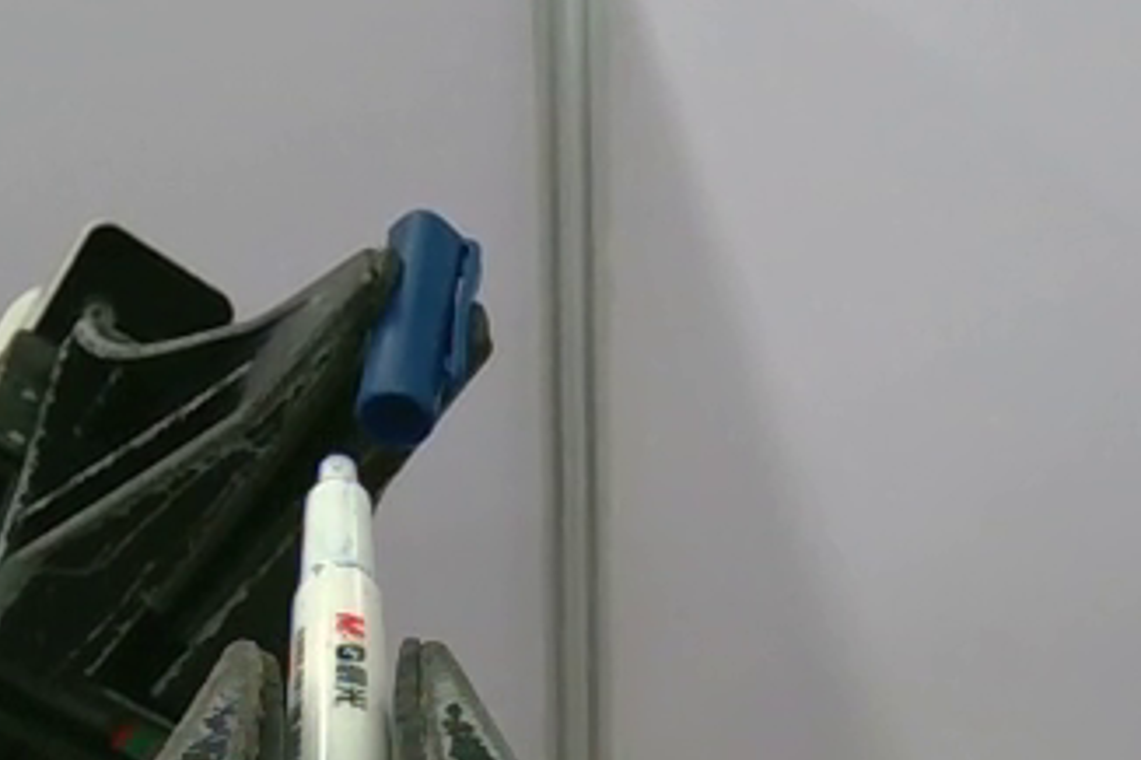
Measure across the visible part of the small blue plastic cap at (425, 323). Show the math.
Real span ≈ 3.3 cm
Endpoints: (399, 445), (447, 223)
Span in pixels = sqrt((447 - 399)^2 + (445 - 223)^2) = 227 px
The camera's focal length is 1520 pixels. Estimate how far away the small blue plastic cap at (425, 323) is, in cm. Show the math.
Depth = focal length * real span / span in pixels = 1520 * 3.3 / 227 = 22.1 cm
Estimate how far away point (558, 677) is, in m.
0.976
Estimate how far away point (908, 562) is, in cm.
81.0
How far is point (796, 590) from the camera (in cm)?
86.4
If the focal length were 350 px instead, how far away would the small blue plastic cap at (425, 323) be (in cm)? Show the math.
Depth = focal length * real span / span in pixels = 350 * 3.3 / 227 = 5.1 cm
